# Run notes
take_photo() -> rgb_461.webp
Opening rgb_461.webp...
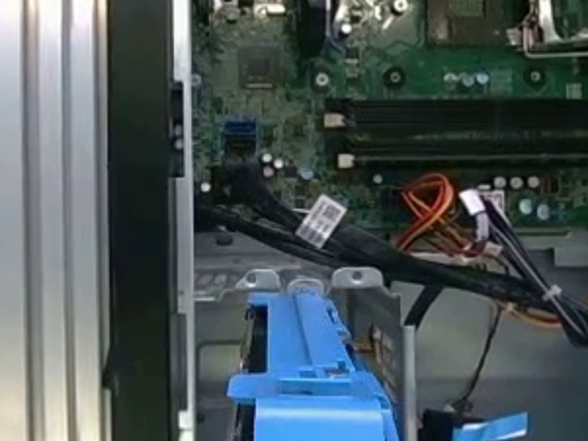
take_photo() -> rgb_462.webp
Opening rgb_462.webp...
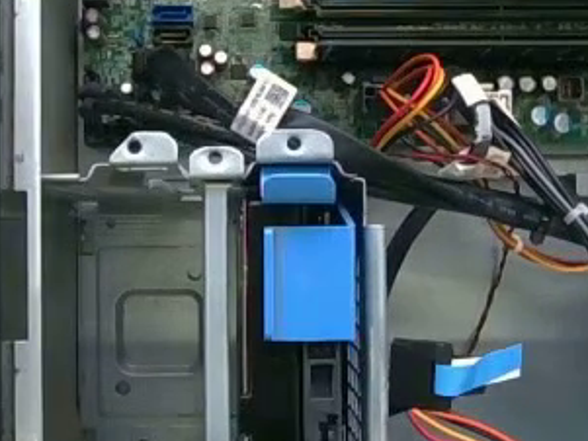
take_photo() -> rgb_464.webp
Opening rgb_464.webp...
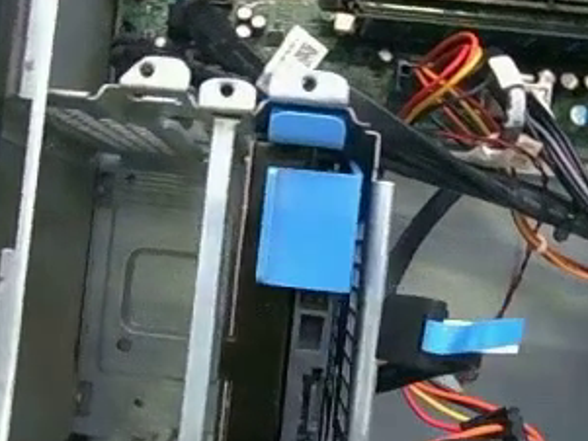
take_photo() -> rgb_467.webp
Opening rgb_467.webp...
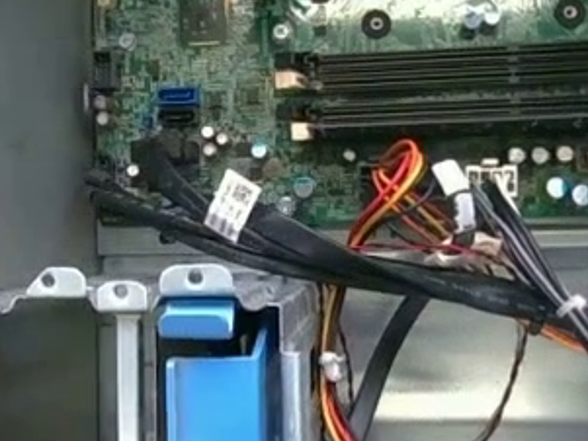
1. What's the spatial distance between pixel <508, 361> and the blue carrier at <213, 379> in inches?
Straight-line distance, pixel <508, 361> to the blue carrier at <213, 379>: 7.2 inches.
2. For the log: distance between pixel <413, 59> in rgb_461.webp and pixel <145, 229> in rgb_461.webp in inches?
The 3D distance between pixel <413, 59> in rgb_461.webp and pixel <145, 229> in rgb_461.webp comes to 8.6 inches.
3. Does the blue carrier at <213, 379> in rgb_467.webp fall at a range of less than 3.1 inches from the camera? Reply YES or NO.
NO
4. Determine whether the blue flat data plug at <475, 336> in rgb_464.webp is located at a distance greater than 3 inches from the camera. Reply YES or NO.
YES
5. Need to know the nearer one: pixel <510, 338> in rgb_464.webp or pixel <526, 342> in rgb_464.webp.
Of pixel <510, 338> in rgb_464.webp and pixel <526, 342> in rgb_464.webp, the one in front from the camera's view is pixel <510, 338> in rgb_464.webp.
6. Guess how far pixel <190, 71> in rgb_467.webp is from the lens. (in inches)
Measured from the camera, pixel <190, 71> in rgb_467.webp is 12.7 inches away.
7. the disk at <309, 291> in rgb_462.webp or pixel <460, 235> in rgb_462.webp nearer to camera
In the comparison between the disk at <309, 291> in rgb_462.webp and pixel <460, 235> in rgb_462.webp, the closer to the camera is the disk at <309, 291> in rgb_462.webp.
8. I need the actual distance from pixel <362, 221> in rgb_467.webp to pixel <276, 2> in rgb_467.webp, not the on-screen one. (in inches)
The actual distance between pixel <362, 221> in rgb_467.webp and pixel <276, 2> in rgb_467.webp is close to 4.5 inches.
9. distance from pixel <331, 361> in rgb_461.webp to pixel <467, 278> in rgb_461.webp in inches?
Taking depth into account, pixel <331, 361> in rgb_461.webp and pixel <467, 278> in rgb_461.webp are 8.6 inches apart.
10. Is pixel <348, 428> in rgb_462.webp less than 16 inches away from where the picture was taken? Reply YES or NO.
YES
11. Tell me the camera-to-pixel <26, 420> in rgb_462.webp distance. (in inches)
In camera coordinates, pixel <26, 420> in rgb_462.webp has a depth of 6.4 inches.
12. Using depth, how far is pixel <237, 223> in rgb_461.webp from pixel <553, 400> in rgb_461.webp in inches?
Taking depth into account, pixel <237, 223> in rgb_461.webp and pixel <553, 400> in rgb_461.webp are 8.3 inches apart.
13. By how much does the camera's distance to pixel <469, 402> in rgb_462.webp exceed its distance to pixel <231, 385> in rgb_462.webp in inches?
How much farther pixel <469, 402> in rgb_462.webp is than pixel <231, 385> in rgb_462.webp from the camera: 6.2 inches.
